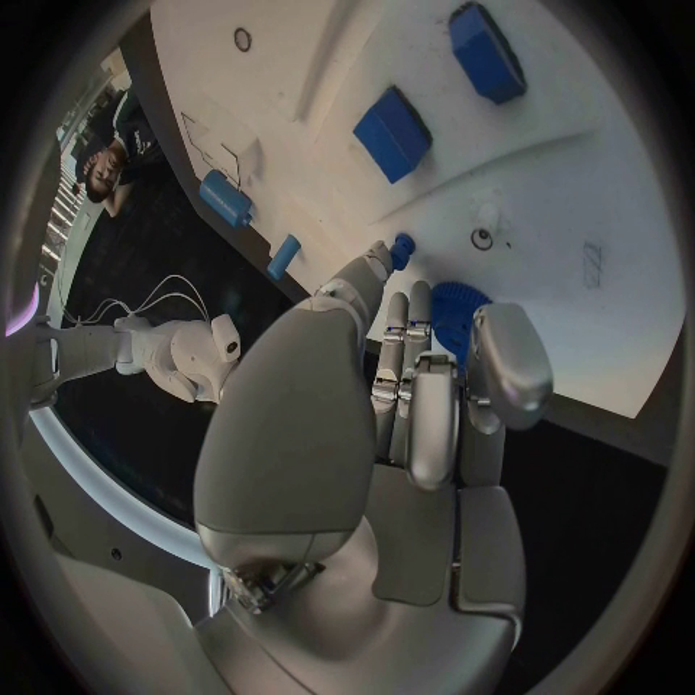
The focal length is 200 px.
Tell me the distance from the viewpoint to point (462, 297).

Roughly 10.8 centimetres.

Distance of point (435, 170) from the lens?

Roughly 6.1 centimetres.

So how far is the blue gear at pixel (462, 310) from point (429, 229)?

Roughly 4.7 centimetres.

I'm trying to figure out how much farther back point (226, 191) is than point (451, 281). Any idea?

Roughly 5.1 centimetres.

